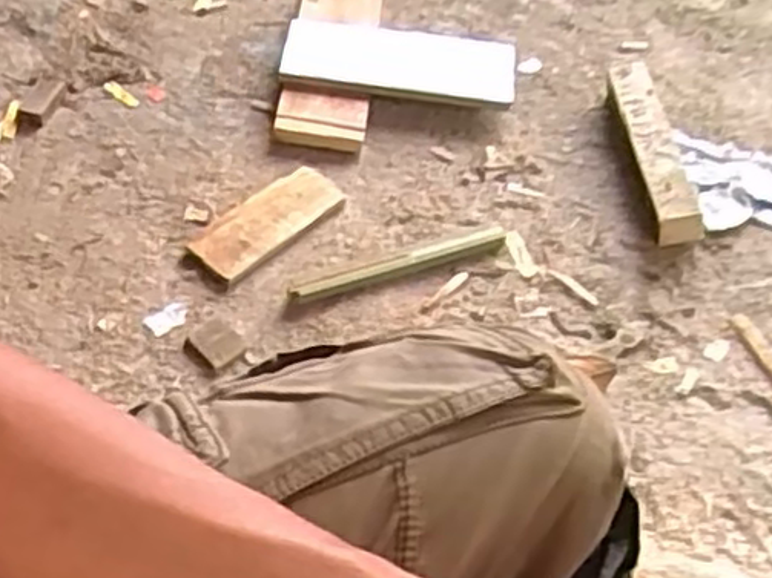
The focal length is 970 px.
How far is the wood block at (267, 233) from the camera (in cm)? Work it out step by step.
Edges: (202, 267), (328, 178)
Real size ≈ 15.7 cm
Size in pixels = sqrt((328 - 202)^2 + (267 - 178)^2) = 154 px
Depth = focal length * real size / size in pixels = 970 * 15.7 / 154 = 98.9 cm
